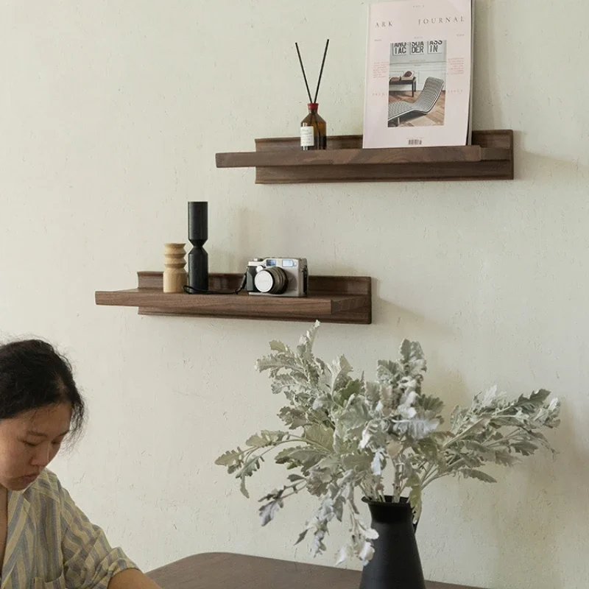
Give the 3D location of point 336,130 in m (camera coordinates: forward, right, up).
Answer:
(2.06, 0.09, 0.37)

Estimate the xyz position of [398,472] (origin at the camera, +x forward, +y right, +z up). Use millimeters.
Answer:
(1787, 204, -348)

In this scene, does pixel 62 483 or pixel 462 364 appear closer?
pixel 462 364

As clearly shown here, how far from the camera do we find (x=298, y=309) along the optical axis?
1.95 metres

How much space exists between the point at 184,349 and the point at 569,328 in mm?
923

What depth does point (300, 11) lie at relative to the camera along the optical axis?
6.82 ft

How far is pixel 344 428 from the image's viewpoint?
1.71m

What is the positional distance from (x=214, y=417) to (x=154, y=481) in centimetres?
25

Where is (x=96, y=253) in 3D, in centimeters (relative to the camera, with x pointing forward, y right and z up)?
(236, -51, 11)

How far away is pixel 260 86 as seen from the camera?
7.00ft

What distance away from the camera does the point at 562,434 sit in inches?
76.0

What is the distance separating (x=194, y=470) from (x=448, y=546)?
25.5 inches

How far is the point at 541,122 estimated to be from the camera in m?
1.90

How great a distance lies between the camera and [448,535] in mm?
2029

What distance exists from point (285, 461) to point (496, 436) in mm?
429

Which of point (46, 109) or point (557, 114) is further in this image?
point (46, 109)

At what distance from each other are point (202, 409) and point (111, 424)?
280 millimetres

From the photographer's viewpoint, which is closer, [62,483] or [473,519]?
[473,519]

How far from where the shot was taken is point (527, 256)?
1935 millimetres

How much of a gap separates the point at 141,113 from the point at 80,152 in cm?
21

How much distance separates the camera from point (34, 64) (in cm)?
239
